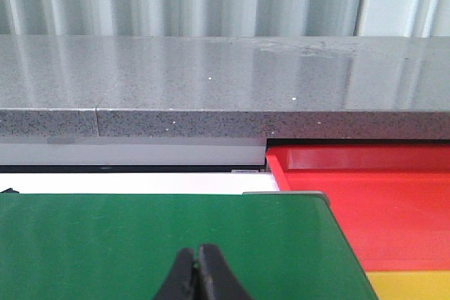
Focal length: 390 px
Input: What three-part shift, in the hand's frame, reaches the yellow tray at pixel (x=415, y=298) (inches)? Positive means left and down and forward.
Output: -7, 6, 7
